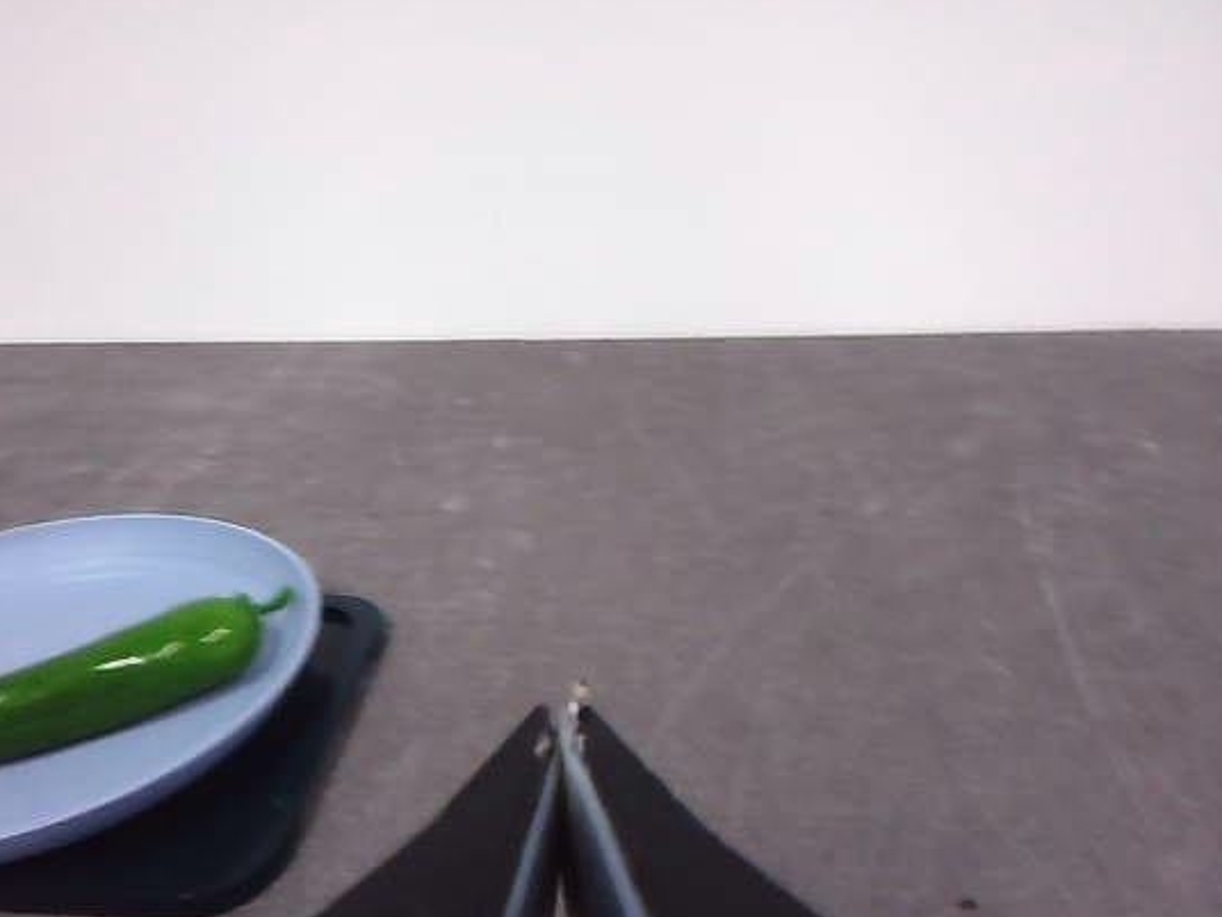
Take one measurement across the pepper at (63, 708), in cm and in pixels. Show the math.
Actual size ≈ 2.9 cm
Endpoints: (47, 660), (75, 742)
Size in pixels = √((75 − 47)² + (742 − 660)²) = 87 px
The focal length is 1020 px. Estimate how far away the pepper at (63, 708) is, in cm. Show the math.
Distance = focal length × actual size / size in pixels = 1020 × 2.9 / 87 = 34.0 cm
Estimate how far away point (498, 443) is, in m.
0.585
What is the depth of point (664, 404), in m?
0.634
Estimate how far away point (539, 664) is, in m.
0.395
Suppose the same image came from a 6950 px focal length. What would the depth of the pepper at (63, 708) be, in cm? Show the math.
Distance = focal length × actual size / size in pixels = 6950 × 2.9 / 87 = 231.7 cm
